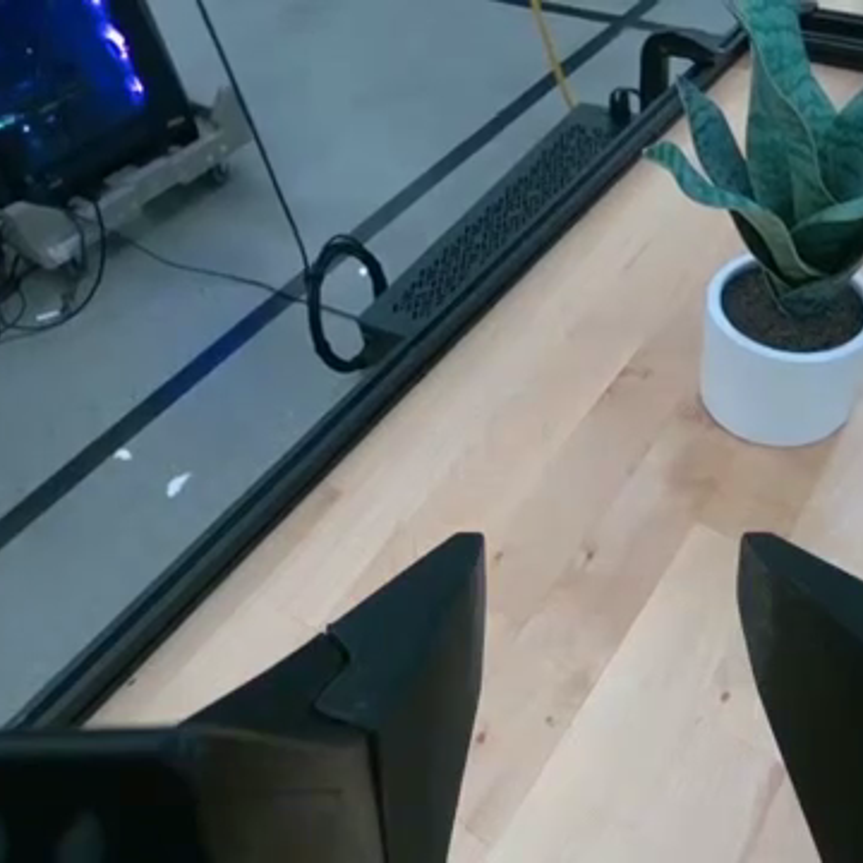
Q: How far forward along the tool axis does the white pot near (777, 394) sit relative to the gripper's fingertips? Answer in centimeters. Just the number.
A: 31.2
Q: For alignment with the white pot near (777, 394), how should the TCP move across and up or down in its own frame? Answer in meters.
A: 0.114 to the right and 0.066 down
